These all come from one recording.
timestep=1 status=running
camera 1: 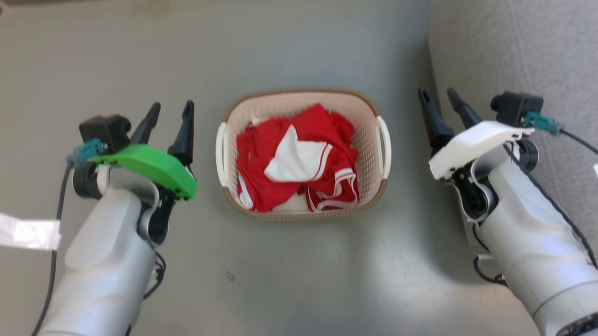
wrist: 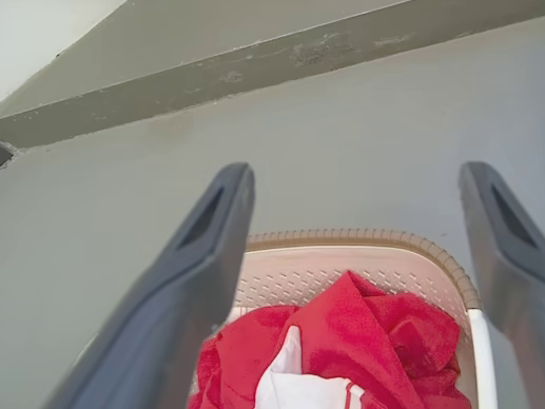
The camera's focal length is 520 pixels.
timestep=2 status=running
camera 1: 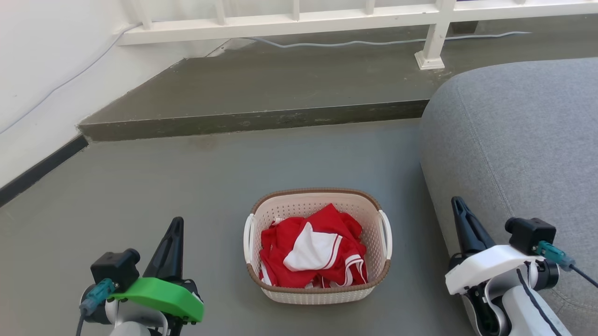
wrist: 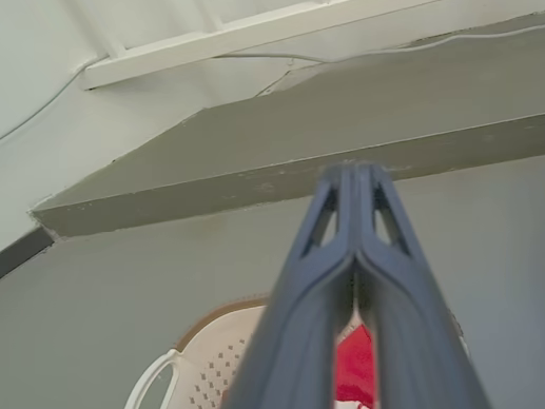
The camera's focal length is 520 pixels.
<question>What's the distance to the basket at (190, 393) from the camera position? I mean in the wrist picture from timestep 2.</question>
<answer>534 mm</answer>
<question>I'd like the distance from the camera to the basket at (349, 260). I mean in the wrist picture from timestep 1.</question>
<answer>380 mm</answer>
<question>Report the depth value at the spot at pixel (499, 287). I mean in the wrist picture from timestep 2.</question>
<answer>583 mm</answer>
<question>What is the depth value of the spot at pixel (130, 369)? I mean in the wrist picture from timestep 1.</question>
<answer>71 mm</answer>
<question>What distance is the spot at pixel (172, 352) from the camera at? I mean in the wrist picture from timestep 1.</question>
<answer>76 mm</answer>
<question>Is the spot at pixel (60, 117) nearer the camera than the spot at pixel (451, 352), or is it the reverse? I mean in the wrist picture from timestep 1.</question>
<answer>the spot at pixel (451, 352)</answer>
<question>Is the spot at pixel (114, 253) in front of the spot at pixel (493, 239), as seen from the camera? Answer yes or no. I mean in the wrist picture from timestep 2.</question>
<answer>no</answer>
